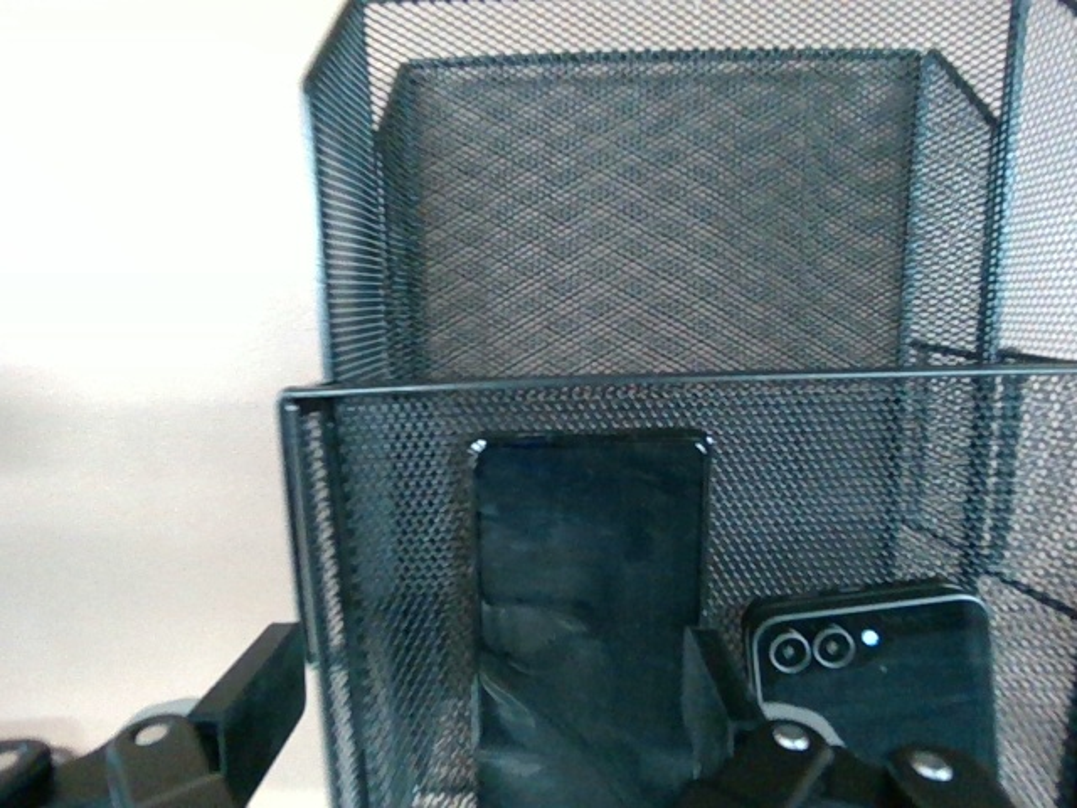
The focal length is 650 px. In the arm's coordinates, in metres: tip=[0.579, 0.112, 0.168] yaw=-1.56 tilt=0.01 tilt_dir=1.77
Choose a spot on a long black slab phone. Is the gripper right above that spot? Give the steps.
Long black slab phone: at (581, 606)
Going straight down, the gripper lands at: (507, 586)
Error right in the picture: about 0.023 m
Error up in the picture: about -0.007 m
Picture right, in the arm's axes = (cos(yaw), sin(yaw)) = (cos(-1.56), sin(-1.56)) = (0.011, -1.000)
Picture up, in the arm's axes = (-sin(yaw), cos(yaw)) = (1.000, 0.011)
Move = error right * picture right + error up * picture up = 0.023 * (0.011, -1.000) + (-0.007) * (1.000, 0.011) = (-0.007, -0.023) m
Target = tip + move = (0.579, 0.112) + (-0.007, -0.023) = (0.572, 0.089) m
Distance to move = sqrt((-0.007)^2 + (-0.023)^2) = 0.024 m
Lined up (within 0.02 m)? 0.024 >= 0.02, so no
